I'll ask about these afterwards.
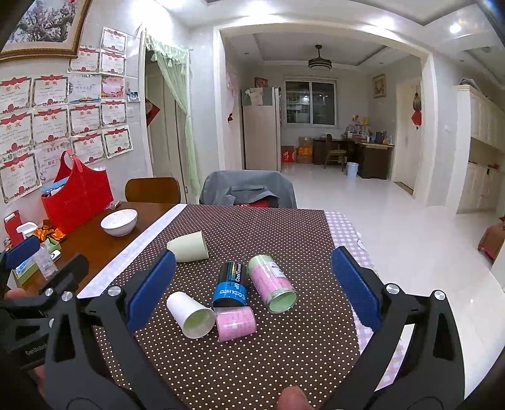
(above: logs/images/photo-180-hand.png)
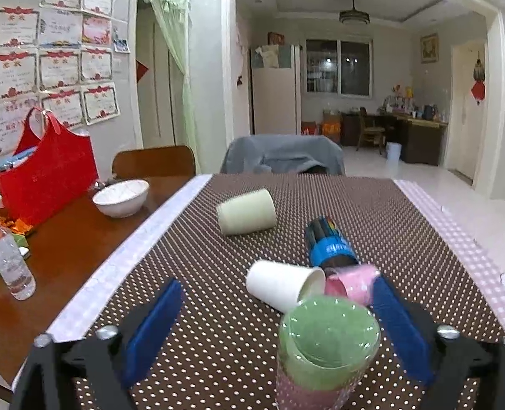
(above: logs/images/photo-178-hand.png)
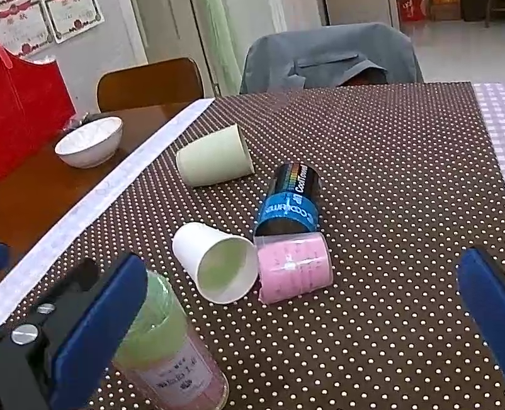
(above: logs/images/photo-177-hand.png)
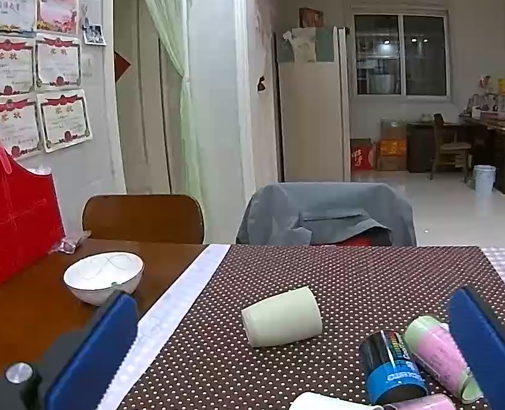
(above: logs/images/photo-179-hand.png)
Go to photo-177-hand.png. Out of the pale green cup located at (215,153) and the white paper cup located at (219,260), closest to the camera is the white paper cup.
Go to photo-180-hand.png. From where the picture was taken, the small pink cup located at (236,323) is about 27 centimeters away.
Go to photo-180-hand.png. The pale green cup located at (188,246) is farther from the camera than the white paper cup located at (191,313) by 21 centimeters.
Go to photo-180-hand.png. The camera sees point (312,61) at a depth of 290 centimeters.
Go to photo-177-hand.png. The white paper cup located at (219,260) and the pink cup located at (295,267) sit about 9 centimeters from each other.
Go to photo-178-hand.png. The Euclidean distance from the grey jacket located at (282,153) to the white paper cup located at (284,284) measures 82 centimeters.
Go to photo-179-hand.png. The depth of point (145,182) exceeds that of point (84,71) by 116 centimeters.
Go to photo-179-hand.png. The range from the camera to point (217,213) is 265 centimeters.
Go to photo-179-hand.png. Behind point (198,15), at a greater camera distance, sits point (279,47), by 143 centimeters.
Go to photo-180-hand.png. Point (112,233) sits 58 centimeters from the camera.
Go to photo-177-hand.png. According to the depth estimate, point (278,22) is 230 centimeters from the camera.
